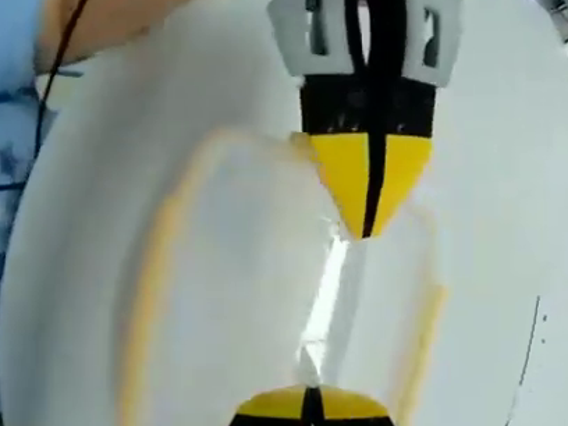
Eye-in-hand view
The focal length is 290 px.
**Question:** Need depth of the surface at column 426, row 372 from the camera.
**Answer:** About 8.1 inches

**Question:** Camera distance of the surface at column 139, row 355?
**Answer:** About 6.3 inches

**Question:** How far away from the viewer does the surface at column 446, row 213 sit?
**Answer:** About 9.5 inches

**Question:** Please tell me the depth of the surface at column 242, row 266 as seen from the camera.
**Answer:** About 7.4 inches

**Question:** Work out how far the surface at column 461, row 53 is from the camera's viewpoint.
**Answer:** About 12.3 inches

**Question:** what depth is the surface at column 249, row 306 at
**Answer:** About 7.3 inches

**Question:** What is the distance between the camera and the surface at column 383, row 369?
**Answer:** About 7.8 inches

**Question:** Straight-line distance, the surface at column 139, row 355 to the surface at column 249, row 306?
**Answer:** About 3.3 inches

